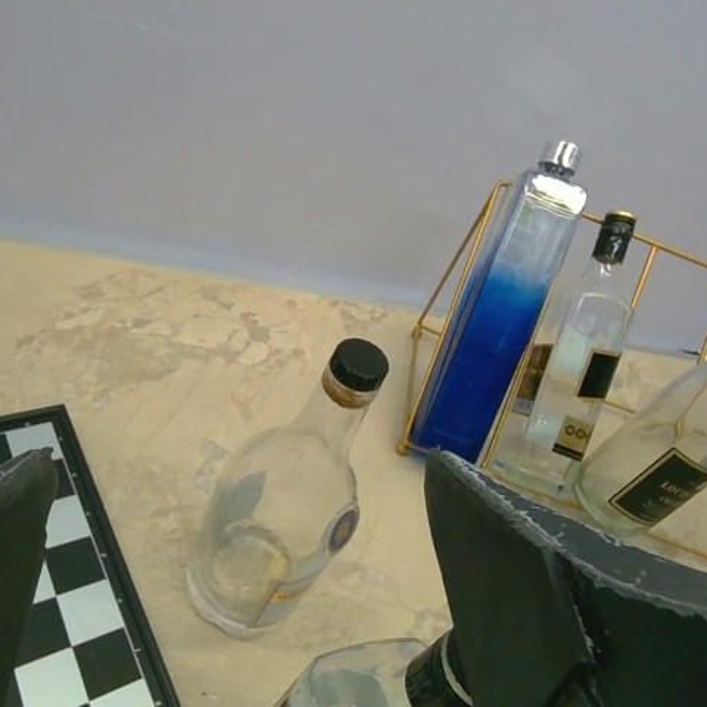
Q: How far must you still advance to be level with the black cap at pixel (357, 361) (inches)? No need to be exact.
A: roughly 5 inches
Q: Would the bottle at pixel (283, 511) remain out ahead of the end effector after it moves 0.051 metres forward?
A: yes
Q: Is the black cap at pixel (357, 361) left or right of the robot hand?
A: right
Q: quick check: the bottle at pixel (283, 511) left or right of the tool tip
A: right
